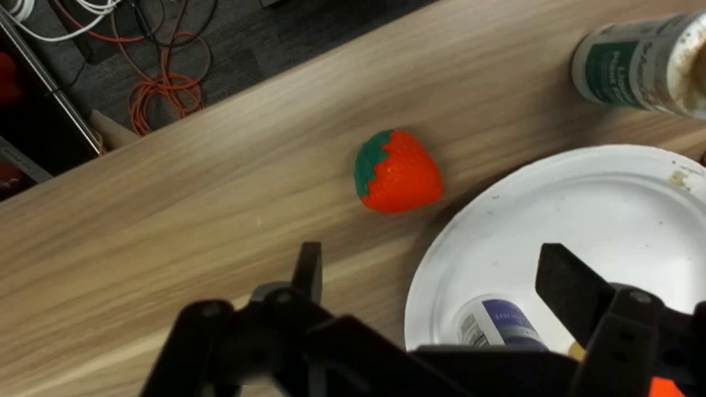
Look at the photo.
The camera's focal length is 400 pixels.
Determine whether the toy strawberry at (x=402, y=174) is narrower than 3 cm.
no
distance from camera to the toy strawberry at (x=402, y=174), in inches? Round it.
8 in
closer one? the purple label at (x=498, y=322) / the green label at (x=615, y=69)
the green label
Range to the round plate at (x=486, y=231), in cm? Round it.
25 cm
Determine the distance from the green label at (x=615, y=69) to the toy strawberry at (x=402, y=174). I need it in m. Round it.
0.11 m
